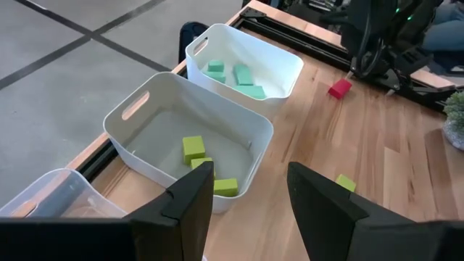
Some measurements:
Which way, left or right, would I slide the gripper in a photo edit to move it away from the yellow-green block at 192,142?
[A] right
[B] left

A

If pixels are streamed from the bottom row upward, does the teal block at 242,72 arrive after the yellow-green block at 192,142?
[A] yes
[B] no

A

